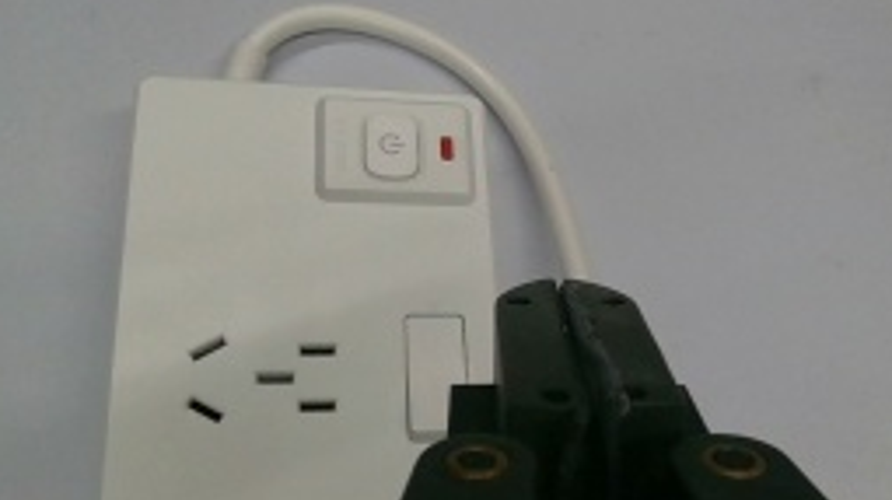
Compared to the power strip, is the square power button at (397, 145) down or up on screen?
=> up
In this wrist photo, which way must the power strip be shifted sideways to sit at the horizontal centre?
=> right
